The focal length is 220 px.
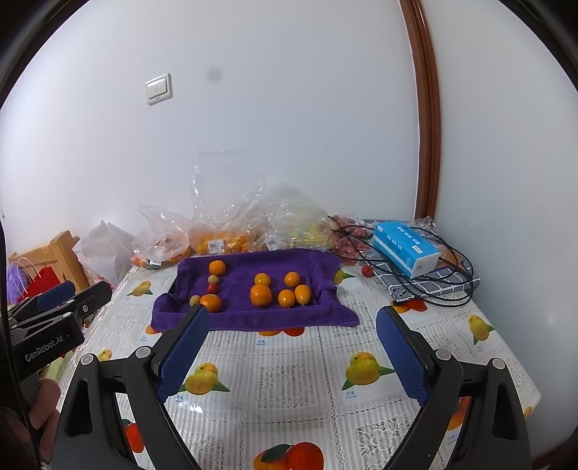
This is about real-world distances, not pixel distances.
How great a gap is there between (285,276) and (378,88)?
581 millimetres

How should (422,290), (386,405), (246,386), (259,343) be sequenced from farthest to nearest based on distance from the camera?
1. (422,290)
2. (259,343)
3. (246,386)
4. (386,405)

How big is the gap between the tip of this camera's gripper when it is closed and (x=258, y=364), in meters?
0.234

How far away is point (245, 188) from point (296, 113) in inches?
10.12

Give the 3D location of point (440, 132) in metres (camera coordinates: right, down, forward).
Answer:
(0.435, -0.337, 0.494)

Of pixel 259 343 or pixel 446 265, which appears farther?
pixel 446 265

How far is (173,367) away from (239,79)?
646 mm

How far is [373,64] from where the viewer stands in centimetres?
44.8

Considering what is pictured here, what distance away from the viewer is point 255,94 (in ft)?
1.620

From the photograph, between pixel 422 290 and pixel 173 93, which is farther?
pixel 173 93

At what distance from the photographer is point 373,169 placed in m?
0.615

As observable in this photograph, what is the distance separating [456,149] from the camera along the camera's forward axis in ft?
1.478

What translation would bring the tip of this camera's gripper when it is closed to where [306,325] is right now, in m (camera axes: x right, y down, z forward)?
(0.020, 0.100, 0.238)

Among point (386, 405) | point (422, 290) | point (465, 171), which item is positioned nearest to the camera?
point (386, 405)

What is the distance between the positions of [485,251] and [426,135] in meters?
0.372

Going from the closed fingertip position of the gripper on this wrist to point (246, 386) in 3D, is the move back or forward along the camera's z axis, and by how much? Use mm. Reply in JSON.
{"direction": "forward", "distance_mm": 140}

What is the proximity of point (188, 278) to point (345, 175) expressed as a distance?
514 millimetres

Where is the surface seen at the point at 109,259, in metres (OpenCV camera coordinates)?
(-0.619, 0.043, 0.558)

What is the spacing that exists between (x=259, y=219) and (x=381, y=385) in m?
0.436

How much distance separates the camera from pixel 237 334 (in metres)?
0.362

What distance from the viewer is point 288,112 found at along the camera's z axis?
52.6 centimetres

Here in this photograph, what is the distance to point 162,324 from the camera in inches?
14.03

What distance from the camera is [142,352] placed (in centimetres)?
6.6

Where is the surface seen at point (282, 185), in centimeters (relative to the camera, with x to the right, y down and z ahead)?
(-3.2, -17.6, 63.0)

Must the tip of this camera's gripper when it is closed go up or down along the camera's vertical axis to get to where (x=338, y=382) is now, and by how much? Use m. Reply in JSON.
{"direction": "down", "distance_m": 0.155}

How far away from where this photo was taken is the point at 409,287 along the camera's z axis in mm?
399

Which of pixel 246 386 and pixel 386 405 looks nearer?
pixel 386 405
